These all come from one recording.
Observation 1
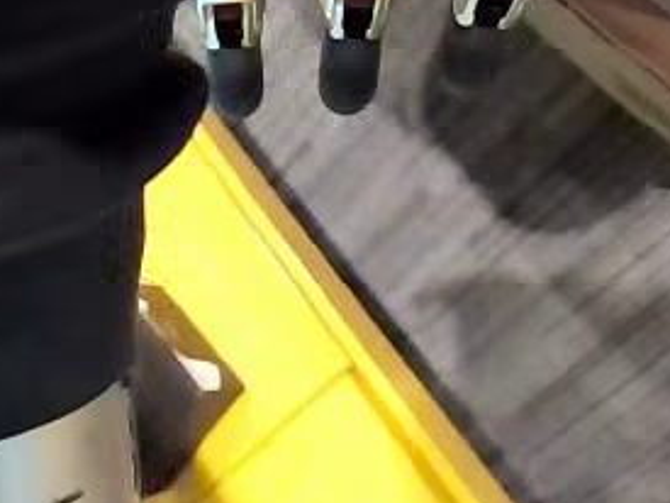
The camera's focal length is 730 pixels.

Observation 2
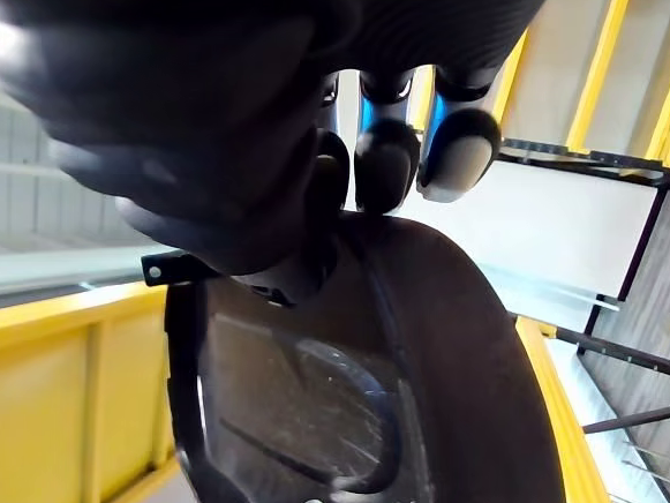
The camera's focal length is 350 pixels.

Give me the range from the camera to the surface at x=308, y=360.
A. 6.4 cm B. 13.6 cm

B

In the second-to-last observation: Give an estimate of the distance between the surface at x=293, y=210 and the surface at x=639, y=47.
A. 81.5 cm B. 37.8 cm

B

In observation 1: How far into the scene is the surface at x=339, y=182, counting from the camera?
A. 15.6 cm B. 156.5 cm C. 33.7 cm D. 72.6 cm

D

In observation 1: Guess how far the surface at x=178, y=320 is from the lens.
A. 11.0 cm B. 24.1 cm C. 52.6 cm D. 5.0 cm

C

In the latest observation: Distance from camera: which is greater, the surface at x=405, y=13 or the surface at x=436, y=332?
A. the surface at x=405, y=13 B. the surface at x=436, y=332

B

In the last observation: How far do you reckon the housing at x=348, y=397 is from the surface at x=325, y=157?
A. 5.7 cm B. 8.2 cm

B

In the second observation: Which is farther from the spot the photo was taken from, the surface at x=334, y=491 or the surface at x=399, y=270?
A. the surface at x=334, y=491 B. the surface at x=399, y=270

A

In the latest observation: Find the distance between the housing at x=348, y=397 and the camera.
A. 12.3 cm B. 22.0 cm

A

